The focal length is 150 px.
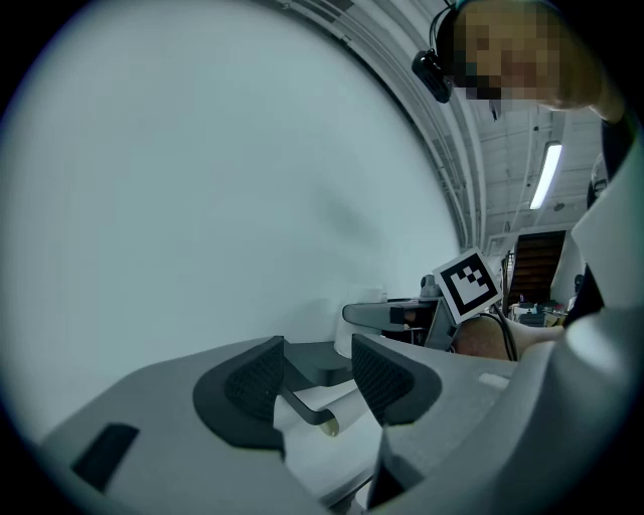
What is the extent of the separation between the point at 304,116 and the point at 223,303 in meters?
0.39

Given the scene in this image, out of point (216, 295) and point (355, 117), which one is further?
point (355, 117)

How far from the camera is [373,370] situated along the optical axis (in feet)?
0.26

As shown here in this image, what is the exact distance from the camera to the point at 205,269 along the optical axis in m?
0.15

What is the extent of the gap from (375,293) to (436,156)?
5.405 ft

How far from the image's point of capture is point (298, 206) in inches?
9.45

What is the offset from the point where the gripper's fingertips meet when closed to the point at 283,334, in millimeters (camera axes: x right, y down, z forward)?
(-65, 61, 96)

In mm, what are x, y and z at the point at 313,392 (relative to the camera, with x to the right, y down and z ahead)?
(-16, 259, 231)

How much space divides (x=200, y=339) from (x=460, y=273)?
301mm

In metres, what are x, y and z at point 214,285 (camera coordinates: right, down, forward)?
(-0.128, 0.034, 0.158)

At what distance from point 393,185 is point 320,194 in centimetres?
37.6

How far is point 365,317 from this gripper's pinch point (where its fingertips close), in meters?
0.07

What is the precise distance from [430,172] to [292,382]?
168.7 cm

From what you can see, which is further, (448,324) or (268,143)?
(268,143)

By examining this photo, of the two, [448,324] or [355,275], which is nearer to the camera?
[448,324]

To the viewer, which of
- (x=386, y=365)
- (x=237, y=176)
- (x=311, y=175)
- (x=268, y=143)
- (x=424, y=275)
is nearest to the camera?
(x=386, y=365)

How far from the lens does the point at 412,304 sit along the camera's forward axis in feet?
0.48

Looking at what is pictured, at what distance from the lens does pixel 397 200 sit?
0.50 metres

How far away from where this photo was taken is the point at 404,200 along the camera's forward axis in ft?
1.77

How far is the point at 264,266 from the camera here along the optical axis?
0.652ft

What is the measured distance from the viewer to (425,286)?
17.7cm

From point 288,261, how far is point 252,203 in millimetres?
97

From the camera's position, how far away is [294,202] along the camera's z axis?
236 millimetres

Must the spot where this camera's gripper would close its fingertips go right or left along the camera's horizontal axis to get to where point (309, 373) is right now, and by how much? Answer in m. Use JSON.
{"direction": "left", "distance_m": 0.021}

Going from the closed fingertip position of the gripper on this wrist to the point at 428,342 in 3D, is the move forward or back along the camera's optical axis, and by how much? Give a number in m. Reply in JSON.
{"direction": "forward", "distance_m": 0.022}

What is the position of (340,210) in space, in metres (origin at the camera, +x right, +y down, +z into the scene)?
(0.038, -0.096, 0.302)

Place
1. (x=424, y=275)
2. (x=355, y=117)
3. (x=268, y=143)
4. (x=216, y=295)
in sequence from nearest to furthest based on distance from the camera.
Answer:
1. (x=216, y=295)
2. (x=268, y=143)
3. (x=355, y=117)
4. (x=424, y=275)
